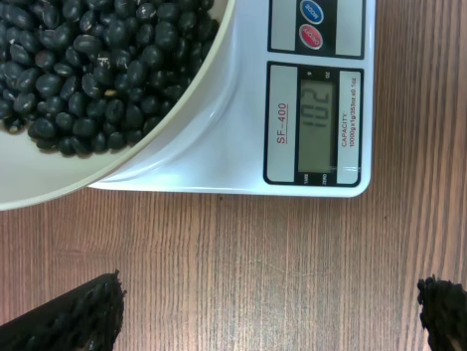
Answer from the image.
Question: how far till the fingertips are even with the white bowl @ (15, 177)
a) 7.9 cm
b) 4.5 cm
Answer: b

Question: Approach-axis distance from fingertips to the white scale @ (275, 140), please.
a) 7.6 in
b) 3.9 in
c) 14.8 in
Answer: b

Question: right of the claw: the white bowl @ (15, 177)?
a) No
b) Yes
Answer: a

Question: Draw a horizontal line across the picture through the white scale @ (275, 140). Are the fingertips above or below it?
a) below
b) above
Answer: a

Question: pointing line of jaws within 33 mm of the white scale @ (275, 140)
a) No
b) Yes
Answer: b

